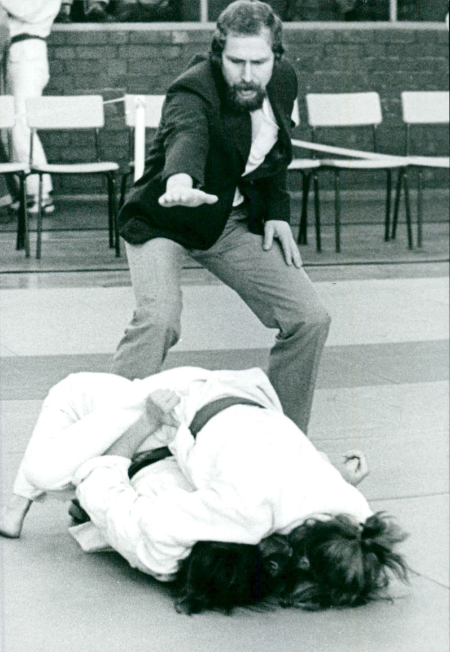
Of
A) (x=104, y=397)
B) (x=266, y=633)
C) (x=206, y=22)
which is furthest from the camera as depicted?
(x=206, y=22)

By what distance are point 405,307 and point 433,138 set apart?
654 cm

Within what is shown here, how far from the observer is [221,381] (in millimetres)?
3728

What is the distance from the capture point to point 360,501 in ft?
11.0

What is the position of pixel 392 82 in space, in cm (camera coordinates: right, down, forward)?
(183, -266, 1338)

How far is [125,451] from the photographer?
364 centimetres

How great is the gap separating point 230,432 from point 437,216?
29.6 ft

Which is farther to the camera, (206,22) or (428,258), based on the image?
(206,22)

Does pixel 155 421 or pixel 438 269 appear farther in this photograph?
pixel 438 269

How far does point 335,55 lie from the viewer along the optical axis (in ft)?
43.3

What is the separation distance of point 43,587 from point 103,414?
0.54 m

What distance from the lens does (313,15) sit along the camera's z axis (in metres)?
13.3

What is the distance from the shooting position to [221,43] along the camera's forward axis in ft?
13.8

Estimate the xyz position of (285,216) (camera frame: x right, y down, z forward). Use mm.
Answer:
(226, -406, 4543)

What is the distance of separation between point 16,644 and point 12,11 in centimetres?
884

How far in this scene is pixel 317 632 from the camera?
315cm

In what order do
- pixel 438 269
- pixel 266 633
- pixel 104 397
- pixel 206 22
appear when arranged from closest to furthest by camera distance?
pixel 266 633 → pixel 104 397 → pixel 438 269 → pixel 206 22

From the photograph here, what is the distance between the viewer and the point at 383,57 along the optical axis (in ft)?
43.9

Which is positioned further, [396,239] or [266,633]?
[396,239]

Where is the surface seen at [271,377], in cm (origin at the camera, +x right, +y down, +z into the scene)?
(17, 19, 446)

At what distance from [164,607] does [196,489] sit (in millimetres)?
330

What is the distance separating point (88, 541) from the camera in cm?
365

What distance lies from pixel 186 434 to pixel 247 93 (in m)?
1.35
